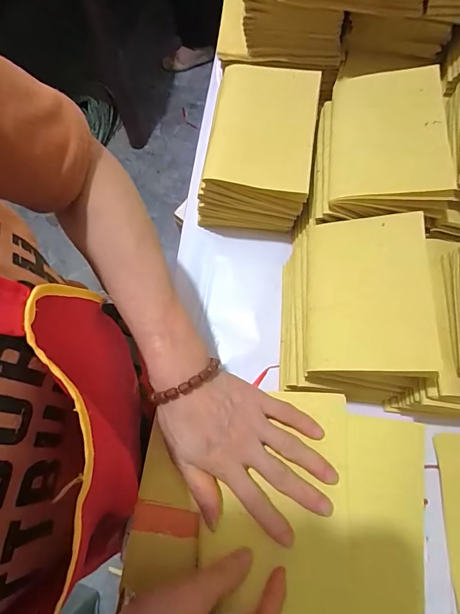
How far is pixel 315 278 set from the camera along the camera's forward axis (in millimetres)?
377

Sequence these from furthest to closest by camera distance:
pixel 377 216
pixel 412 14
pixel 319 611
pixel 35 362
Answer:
1. pixel 412 14
2. pixel 377 216
3. pixel 319 611
4. pixel 35 362

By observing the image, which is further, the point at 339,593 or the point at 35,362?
the point at 339,593

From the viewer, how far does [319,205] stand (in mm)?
388

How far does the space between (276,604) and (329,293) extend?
0.826 ft

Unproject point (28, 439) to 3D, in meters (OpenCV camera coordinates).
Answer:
(-0.097, 0.064, 0.182)

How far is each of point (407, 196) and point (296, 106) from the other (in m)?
0.210

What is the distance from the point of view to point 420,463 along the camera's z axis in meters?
0.308

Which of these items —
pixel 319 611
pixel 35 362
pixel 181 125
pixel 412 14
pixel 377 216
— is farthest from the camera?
pixel 181 125

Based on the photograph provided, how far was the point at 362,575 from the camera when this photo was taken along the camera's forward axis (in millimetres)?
275

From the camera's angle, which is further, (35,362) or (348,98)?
(348,98)

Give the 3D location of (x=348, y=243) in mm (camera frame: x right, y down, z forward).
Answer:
(121, -65, 382)

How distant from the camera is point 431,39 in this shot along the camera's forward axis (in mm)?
451

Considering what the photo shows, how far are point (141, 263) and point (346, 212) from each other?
0.218 metres

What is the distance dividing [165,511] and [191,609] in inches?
2.98

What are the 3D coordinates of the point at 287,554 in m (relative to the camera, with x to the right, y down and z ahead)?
(0.044, 0.186, 0.283)

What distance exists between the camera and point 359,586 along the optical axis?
27.2 centimetres

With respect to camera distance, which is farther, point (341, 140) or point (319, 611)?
point (341, 140)

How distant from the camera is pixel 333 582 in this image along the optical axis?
0.894 feet

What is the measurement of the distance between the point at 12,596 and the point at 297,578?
190 millimetres

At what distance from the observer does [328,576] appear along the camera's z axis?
27.4 cm

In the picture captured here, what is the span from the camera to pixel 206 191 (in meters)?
0.416

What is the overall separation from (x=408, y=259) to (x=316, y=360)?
0.132 meters
